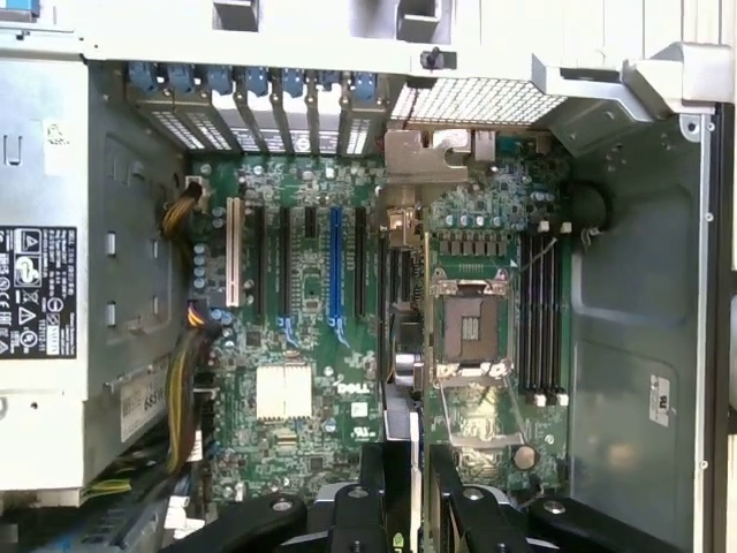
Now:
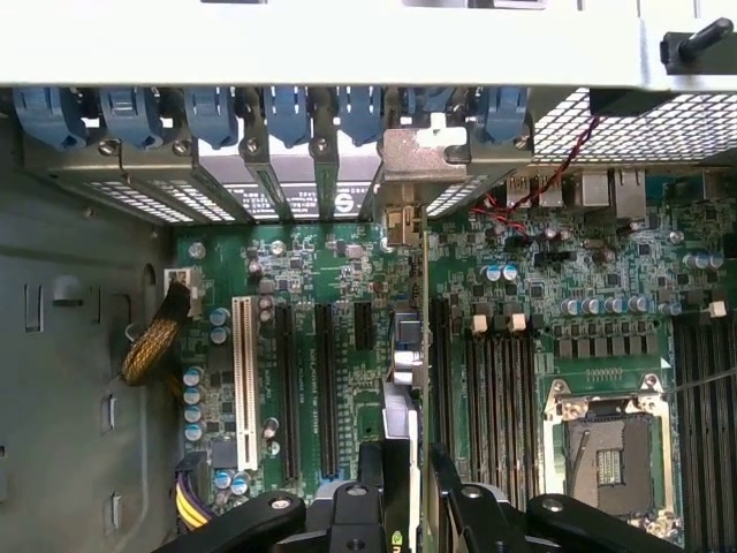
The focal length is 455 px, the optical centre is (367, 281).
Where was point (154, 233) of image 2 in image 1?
[180, 154]
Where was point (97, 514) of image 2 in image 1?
[147, 299]
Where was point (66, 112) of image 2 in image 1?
[151, 73]
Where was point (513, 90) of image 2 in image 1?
[366, 73]
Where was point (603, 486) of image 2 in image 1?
[465, 340]
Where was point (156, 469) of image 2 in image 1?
[175, 300]
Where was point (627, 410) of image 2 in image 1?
[484, 292]
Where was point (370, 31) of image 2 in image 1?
[288, 45]
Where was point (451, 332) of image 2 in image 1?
[369, 231]
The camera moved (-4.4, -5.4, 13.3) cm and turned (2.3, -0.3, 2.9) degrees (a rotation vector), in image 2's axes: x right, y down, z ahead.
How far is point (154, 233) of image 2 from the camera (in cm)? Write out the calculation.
Match in image 1: (180, 154)
Lens distortion: small
Without the rotation = (180, 154) rotated by (-2.3, 0.3, -2.9) degrees = (179, 183)
Parallax in y = 183 - 233 = -50 px
Pixels from centre = 183 - 281 = -98 px
Depth = (focal length × move down - pixels from centre × move ahead) / parallax = (455 × (-5.4) - (-98) × 13.3) / (-50) = (-2457 - (-1303.4)) / (-50) = -1153.6 / (-50) = 23.1 cm
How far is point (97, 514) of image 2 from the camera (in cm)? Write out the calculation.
Match in image 1: (147, 299)
Lens distortion: small
Without the rotation = (147, 299) rotated by (-2.3, 0.3, -2.9) degrees = (151, 328)
Parallax in y = 328 - 514 = -186 px
Pixels from centre = 328 - 281 = 47 px
Depth = (focal length × move down - pixels from centre × move ahead) / parallax = (455 × (-5.4) - 47 × 13.3) / (-186) = (-2457 - 625.1) / (-186) = -3082.1 / (-186) = 16.6 cm
